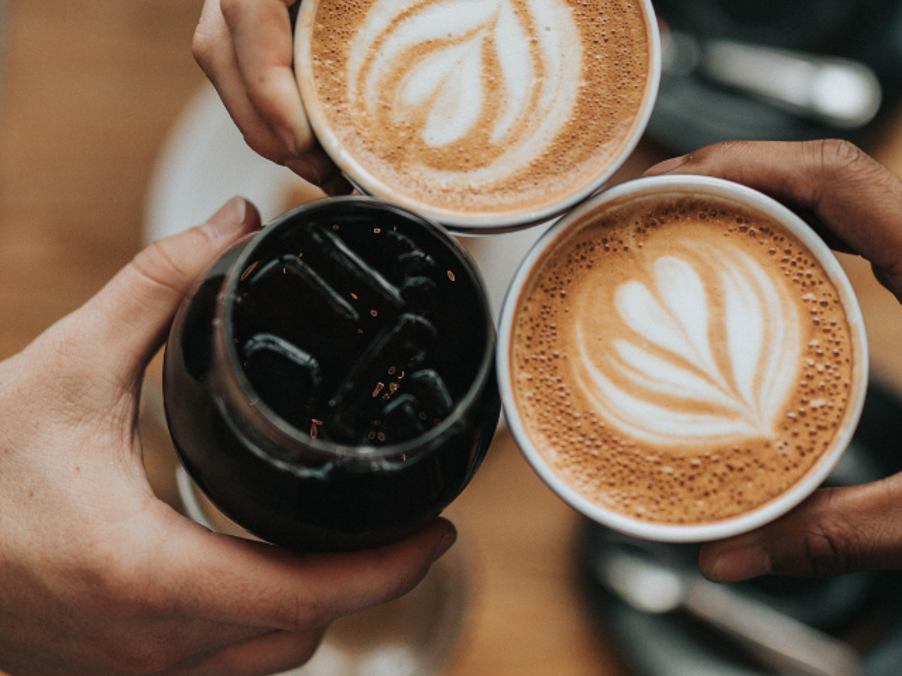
<question>How far away does the point at (x=597, y=189) sit from the point where this was shot? Measure in cm. Format: JSON</question>
<answer>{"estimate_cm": 41.4}</answer>
<question>Which is closest to the camera between the black saucer at (x=832, y=604) and the white ceramic cup at (x=714, y=195)? Format: JSON</question>
<answer>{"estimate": "white ceramic cup"}</answer>
<question>How far away does the coffee cup at (x=681, y=359) sit from the point where this was shot? Measure in cm. Format: JSON</question>
<answer>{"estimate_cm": 41.7}</answer>
